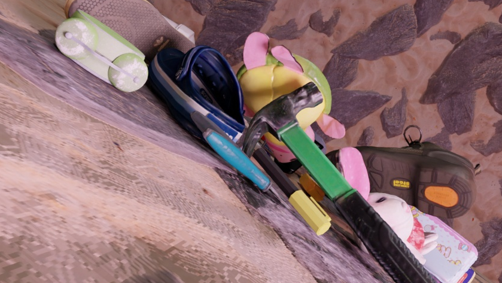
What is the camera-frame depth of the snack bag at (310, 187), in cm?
85.5
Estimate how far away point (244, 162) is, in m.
0.55
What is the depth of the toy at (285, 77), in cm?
78.5
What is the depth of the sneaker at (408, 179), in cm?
80.7
